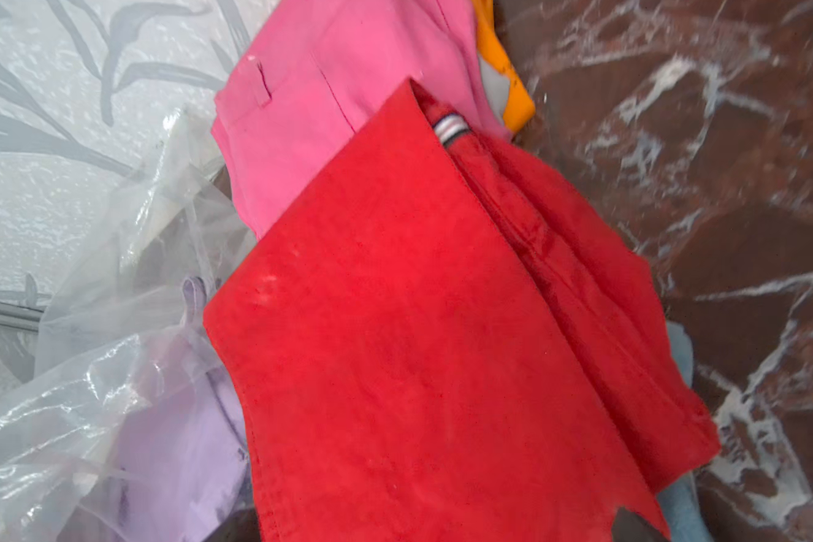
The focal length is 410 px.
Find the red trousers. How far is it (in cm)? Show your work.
Location: (428, 337)
Edge pixels: (253, 480), (626, 249)
Size in pixels = sqrt((626 - 253)**2 + (480 - 249)**2) = 439 px
Actual size ~ 24.6 cm
Depth = focal length * actual size / size in pixels = 410 * 24.6 / 439 = 23.0 cm
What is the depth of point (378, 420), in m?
0.226
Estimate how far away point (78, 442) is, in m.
0.295
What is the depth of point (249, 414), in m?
0.272
